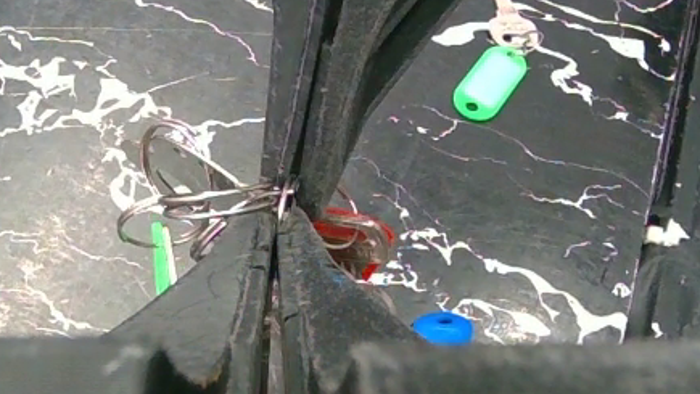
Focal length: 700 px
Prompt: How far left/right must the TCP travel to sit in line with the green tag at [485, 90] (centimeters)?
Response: 9.7 centimeters to the right

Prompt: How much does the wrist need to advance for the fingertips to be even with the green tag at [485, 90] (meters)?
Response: 0.145 meters

